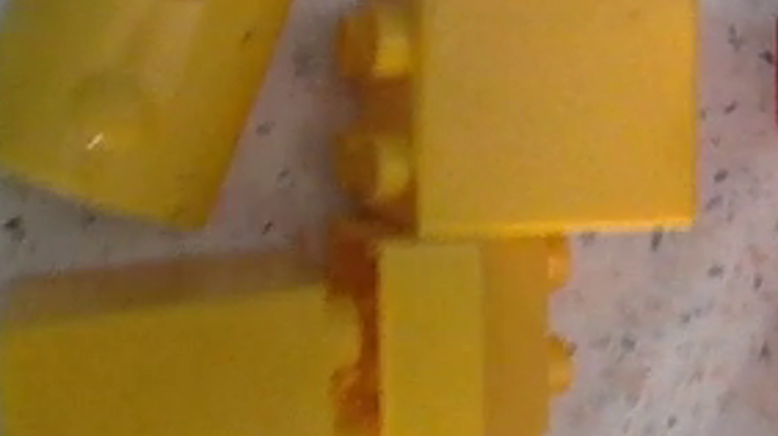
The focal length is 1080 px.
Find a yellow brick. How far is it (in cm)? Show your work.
Position in the image: (531, 111)
Opposite edges: (362, 110), (693, 110)
Span in pixels = 693 - 362 = 331 px
True span ≈ 4.4 cm
Depth = focal length * true span / span in pixels = 1080 * 4.4 / 331 = 14.4 cm
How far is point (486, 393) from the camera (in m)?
0.14
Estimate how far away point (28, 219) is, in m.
0.15
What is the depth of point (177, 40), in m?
0.13
